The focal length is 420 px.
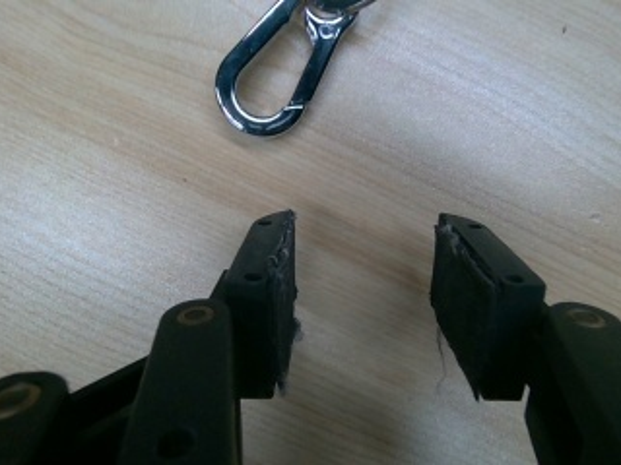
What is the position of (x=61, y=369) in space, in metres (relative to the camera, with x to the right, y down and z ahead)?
(-0.067, 0.037, 0.117)

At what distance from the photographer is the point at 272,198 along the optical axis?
114 mm

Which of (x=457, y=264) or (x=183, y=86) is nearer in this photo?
(x=457, y=264)

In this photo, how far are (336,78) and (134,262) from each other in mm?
73

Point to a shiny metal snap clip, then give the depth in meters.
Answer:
(268, 78), 0.113 meters

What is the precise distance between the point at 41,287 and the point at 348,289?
82 mm

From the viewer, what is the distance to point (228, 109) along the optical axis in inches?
4.22

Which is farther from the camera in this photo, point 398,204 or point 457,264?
point 398,204

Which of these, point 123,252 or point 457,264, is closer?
point 457,264

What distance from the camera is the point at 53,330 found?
11.7 cm

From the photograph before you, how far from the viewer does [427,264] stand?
114 mm

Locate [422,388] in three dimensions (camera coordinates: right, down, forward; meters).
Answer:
(0.031, 0.043, 0.115)

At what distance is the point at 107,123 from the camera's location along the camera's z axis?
4.50 inches

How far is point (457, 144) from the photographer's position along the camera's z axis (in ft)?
0.37

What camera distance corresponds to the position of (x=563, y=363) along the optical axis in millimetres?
59

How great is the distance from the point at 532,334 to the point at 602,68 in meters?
0.09

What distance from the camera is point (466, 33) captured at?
0.11 metres

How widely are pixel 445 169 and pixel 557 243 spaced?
3.7cm
